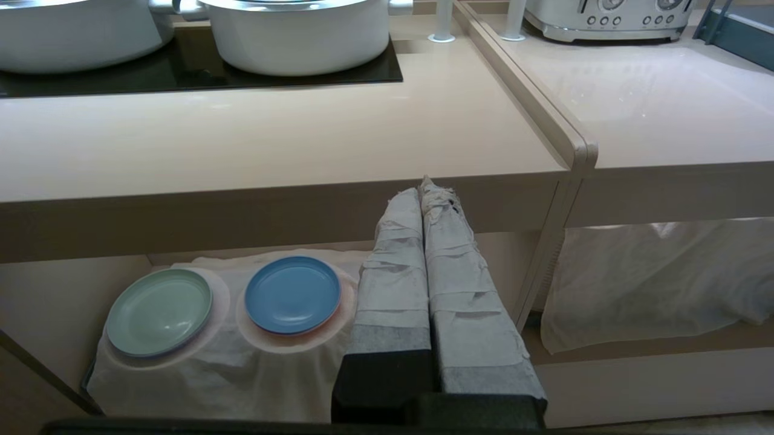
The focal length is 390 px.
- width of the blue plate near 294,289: 19.3 centimeters
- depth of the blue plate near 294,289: 81.9 centimeters
